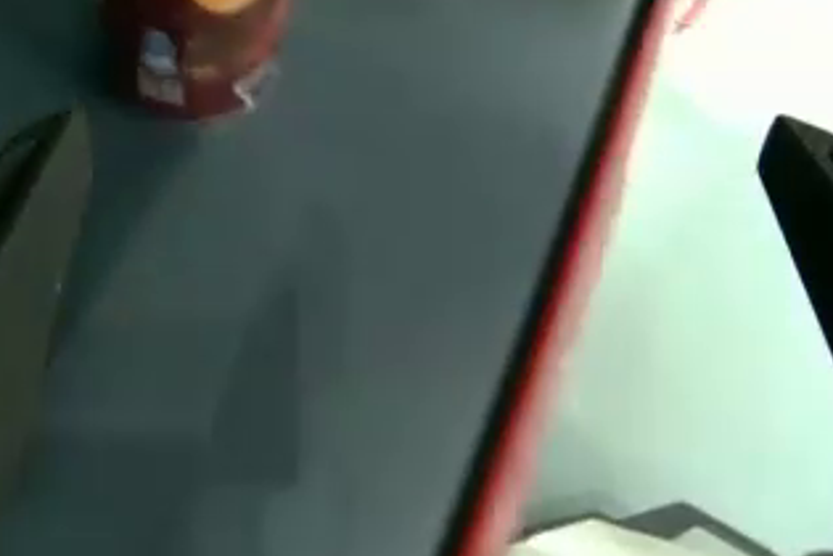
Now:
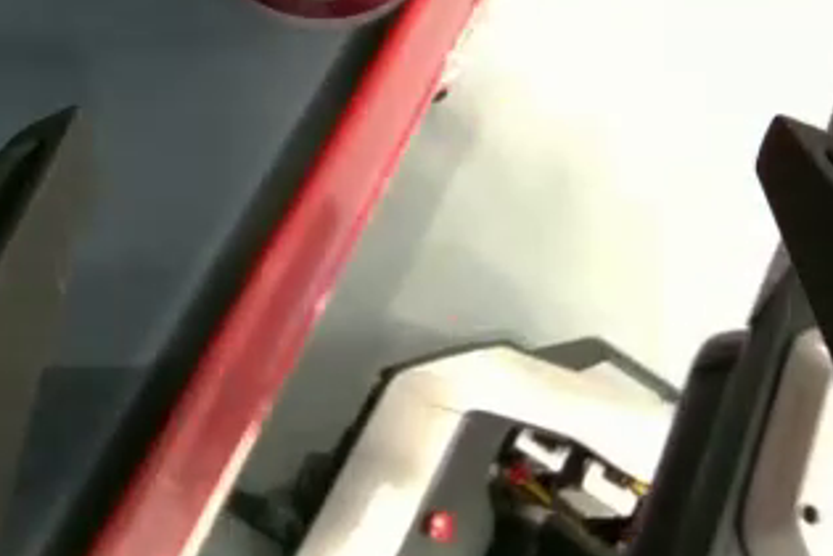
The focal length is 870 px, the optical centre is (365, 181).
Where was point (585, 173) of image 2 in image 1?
[654, 327]
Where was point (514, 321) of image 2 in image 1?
[604, 485]
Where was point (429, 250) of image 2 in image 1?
hidden
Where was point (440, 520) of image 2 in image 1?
out of view
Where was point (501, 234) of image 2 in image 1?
[577, 396]
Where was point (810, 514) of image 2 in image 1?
out of view
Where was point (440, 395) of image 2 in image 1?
out of view
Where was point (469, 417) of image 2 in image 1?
out of view
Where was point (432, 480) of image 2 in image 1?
out of view
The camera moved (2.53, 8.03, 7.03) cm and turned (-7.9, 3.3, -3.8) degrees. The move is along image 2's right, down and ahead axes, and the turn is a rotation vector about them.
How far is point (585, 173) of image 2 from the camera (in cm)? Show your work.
Same point in image 1: (654, 327)
Lens distortion: small
With the camera's turn undone = (654, 327) rotated by (7.9, -3.3, 3.8) degrees = (590, 221)
Parallax in y = 221 − 173 = 48 px
Pixels from centre = 221 − 181 = 40 px
Depth = (focal length × move down − pixels from centre × move ahead) ÷ parallax = (870 × 8.03 − 40 × 7.03) ÷ 48 = (6986.1 − 281.2) ÷ 48 = 6704.9 ÷ 48 = 139.7 cm
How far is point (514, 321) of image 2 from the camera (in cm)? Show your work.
Same point in image 1: (604, 485)
Lens distortion: small
With the camera's turn undone = (604, 485) rotated by (7.9, -3.3, 3.8) degrees = (527, 365)
Parallax in y = 365 − 321 = 44 px
Pixels from centre = 365 − 181 = 184 px
Depth = (focal length × move down − pixels from centre × move ahead) ÷ parallax = (870 × 8.03 − 184 × 7.03) ÷ 44 = (6986.1 − 1293.52) ÷ 44 = 5692.58 ÷ 44 = 129.4 cm
